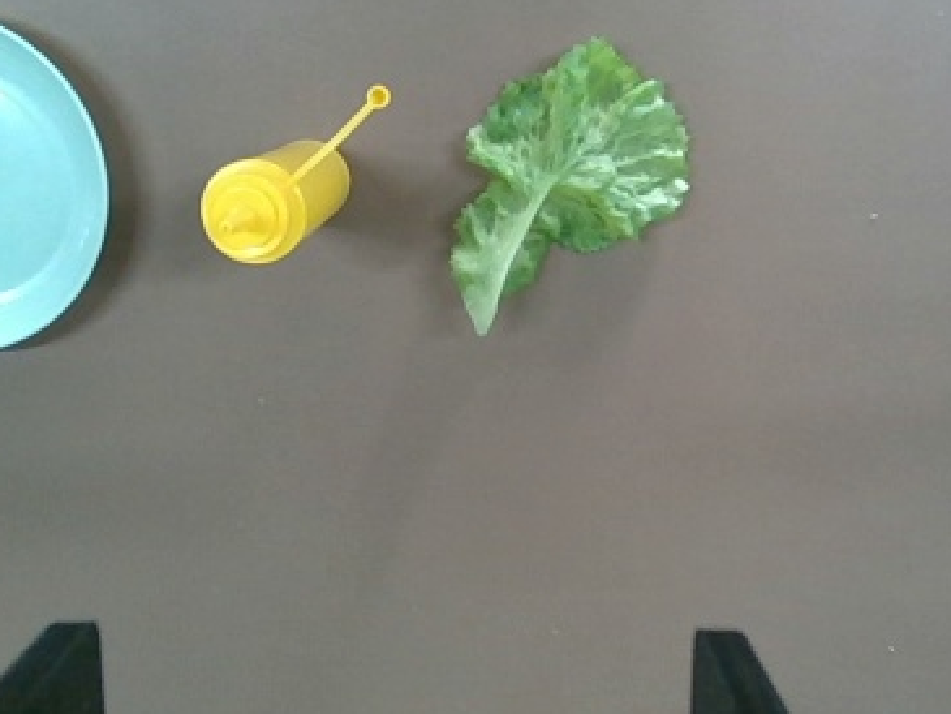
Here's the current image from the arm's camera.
If the green lettuce leaf moves to the left, does it get farther from the gripper?
no
In this photo, is the yellow squeeze bottle on the left or the right side of the gripper?
left
Which vertical direction in the image should the gripper move in to line up with the yellow squeeze bottle?
up
In the image, which vertical direction moves the gripper toward the green lettuce leaf?
up
